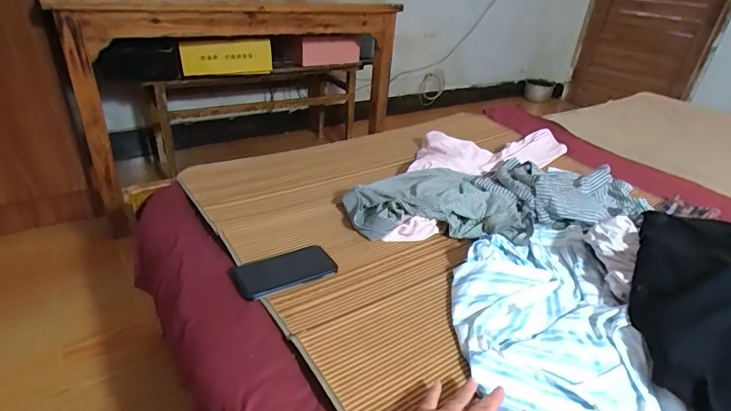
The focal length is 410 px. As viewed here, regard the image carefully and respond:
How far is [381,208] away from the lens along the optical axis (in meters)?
0.820

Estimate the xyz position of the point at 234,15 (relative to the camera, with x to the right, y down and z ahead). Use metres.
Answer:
(-0.404, -0.586, 1.267)

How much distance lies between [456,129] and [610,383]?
2.903 feet

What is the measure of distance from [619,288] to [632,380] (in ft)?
0.526

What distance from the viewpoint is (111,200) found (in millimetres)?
1453

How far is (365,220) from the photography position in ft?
2.731

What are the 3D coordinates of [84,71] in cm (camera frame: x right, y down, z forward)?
(-87.0, -41.6, 127.5)

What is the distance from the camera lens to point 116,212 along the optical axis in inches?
57.94

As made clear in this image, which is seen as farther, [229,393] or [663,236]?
[663,236]

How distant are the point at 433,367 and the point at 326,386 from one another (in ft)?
0.491

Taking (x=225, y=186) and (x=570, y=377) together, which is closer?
(x=570, y=377)

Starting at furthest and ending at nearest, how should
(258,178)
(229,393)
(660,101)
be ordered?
(660,101), (258,178), (229,393)

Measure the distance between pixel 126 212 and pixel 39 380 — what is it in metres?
0.626

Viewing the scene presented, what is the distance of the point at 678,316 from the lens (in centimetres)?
54.3

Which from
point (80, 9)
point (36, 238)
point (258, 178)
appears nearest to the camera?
point (258, 178)

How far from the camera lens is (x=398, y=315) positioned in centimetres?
62.7

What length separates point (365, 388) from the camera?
0.518 metres

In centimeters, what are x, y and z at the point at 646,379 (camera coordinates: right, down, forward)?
(36.0, 22.3, 52.6)

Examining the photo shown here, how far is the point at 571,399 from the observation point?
520mm

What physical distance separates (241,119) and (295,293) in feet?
5.904

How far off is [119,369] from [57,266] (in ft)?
1.828

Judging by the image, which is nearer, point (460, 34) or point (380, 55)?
point (380, 55)

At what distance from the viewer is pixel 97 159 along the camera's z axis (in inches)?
55.39
